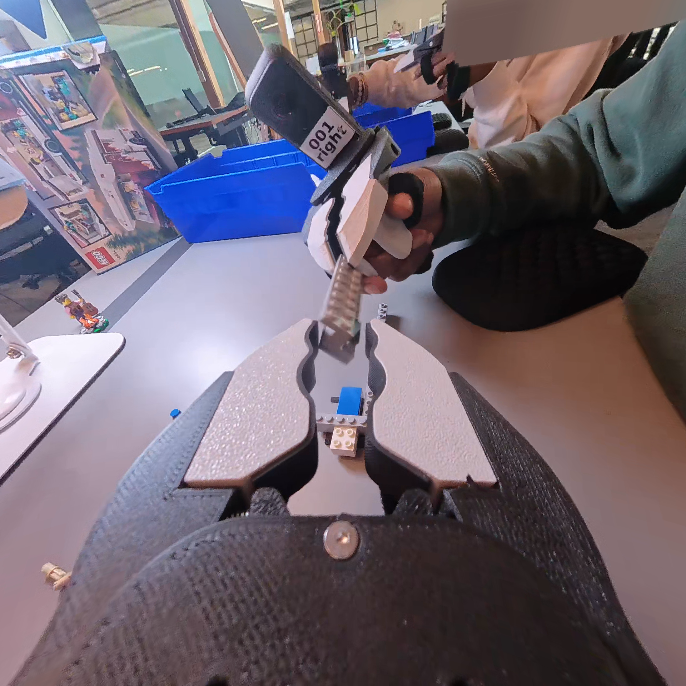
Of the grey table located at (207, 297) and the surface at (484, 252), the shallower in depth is the surface at (484, 252).
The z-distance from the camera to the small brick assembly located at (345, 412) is 21 cm.
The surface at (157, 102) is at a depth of 418 cm.
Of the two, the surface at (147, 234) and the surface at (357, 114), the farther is the surface at (357, 114).
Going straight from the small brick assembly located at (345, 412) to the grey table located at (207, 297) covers 28 cm.
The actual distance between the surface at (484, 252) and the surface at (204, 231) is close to 46 cm.
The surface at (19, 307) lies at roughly 193 cm from the camera.
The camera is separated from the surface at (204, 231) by 51 cm.
